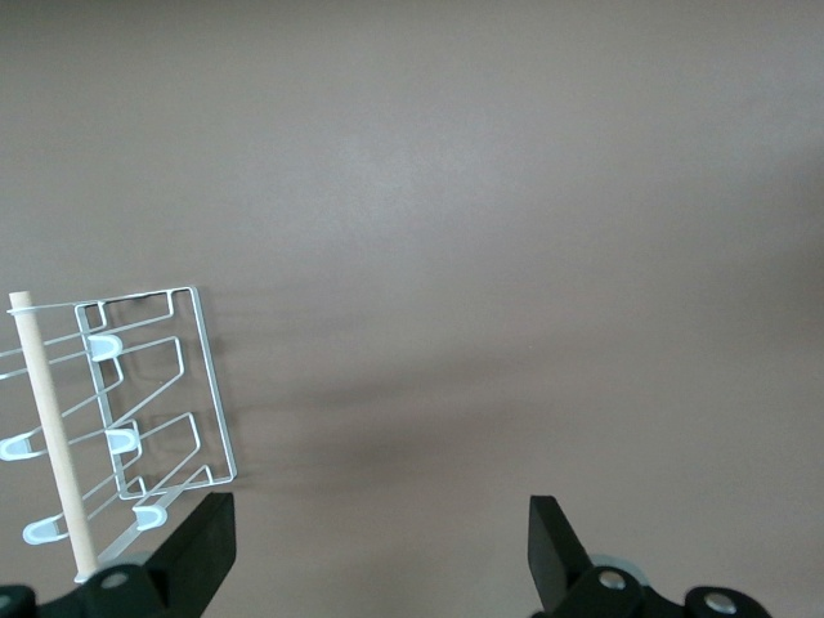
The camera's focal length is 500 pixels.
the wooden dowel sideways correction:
Left: 28.7 centimeters.
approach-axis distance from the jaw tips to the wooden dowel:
22.1 centimeters.
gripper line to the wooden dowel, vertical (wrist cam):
Up: 1.8 centimeters.
